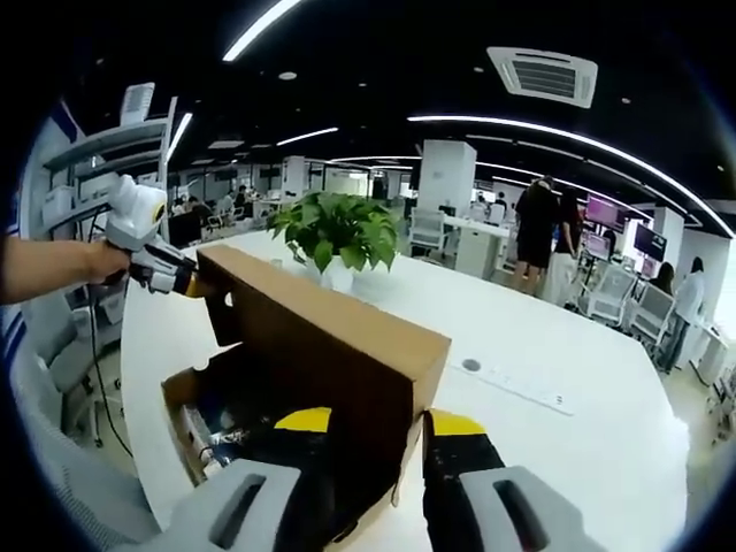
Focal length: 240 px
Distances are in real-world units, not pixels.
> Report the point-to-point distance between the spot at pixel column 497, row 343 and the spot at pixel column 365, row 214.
479 millimetres
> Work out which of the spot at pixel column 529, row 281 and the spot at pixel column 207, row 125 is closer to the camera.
the spot at pixel column 529, row 281
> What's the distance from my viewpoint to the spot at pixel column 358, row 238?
624 millimetres
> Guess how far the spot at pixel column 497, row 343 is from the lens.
545 millimetres
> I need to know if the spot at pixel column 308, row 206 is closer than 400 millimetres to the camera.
no
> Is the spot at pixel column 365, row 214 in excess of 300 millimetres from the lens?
yes
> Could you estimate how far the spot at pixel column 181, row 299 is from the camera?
599 millimetres
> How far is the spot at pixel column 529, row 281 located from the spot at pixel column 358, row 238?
2453 millimetres
